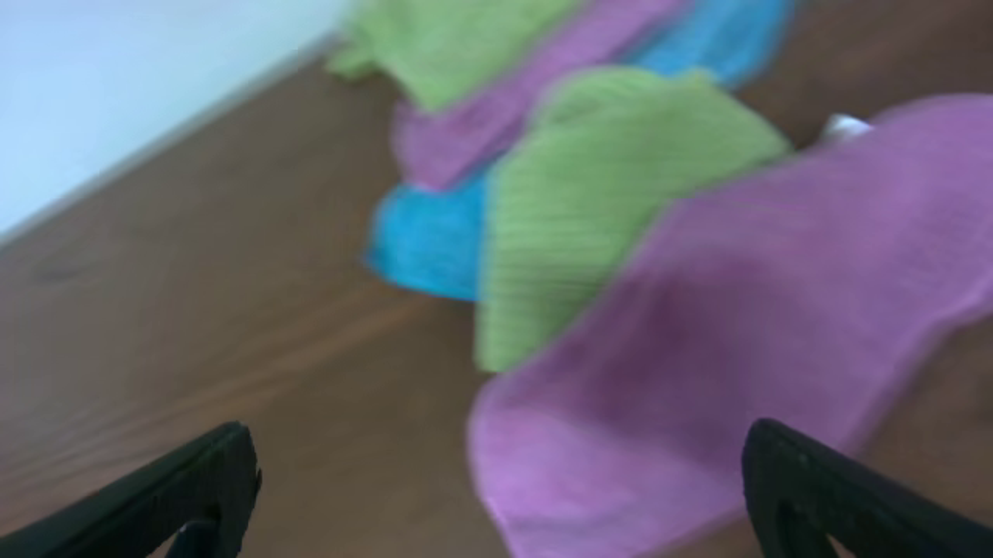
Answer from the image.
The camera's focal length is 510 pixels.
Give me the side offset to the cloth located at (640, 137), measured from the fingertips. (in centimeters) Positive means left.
-5.8

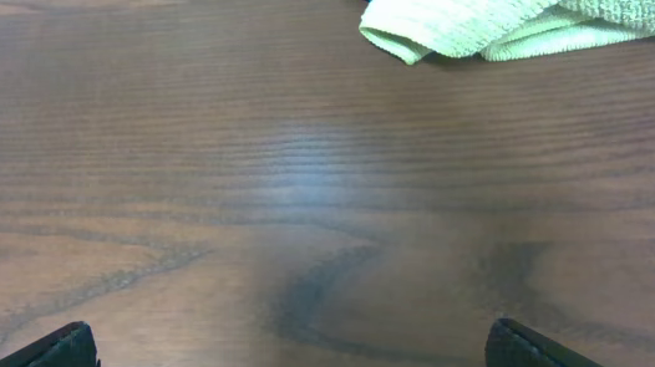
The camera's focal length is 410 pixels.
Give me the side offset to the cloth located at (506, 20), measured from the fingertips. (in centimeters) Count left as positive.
-10.3

